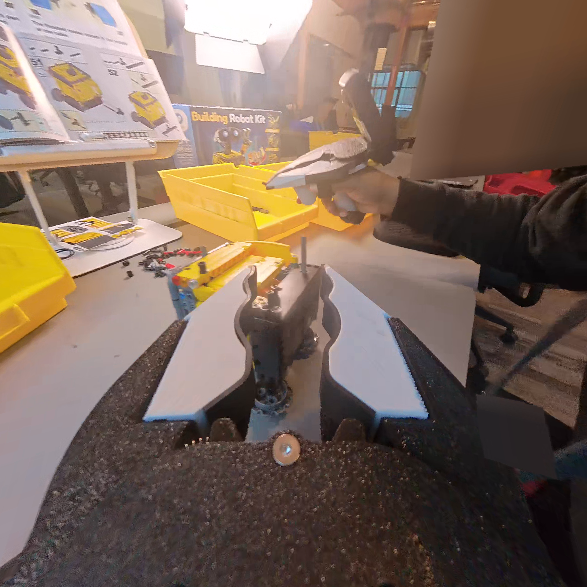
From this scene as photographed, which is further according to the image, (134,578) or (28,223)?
(28,223)

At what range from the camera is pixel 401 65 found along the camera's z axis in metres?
4.854

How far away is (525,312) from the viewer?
1.520 meters

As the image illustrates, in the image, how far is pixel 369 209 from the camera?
1.338 feet

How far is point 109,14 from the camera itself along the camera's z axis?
38.5 centimetres

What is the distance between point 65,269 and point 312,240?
40.5 centimetres

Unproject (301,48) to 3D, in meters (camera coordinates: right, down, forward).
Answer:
(0.024, -0.732, 0.736)

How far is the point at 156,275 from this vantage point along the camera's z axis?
0.388 meters

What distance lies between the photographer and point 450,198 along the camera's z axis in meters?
0.378

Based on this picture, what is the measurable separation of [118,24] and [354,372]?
629mm

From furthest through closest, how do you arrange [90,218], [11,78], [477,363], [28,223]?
[28,223] → [477,363] → [90,218] → [11,78]

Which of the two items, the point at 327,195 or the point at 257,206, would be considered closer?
the point at 327,195

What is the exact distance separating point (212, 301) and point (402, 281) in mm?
384

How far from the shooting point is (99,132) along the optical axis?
0.366 m

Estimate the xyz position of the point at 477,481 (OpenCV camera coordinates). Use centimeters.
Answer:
(3.8, 3.9, 5.1)

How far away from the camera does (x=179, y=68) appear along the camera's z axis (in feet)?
1.948

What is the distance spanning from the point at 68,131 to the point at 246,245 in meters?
0.326

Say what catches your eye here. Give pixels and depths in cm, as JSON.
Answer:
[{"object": "stand", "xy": [132, 191], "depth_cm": 47.5}, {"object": "thin grey axle", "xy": [303, 254], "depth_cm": 23.3}, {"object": "kit box", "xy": [235, 136], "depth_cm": 67.8}, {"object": "yellow brick-built model", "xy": [228, 265], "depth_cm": 22.6}]
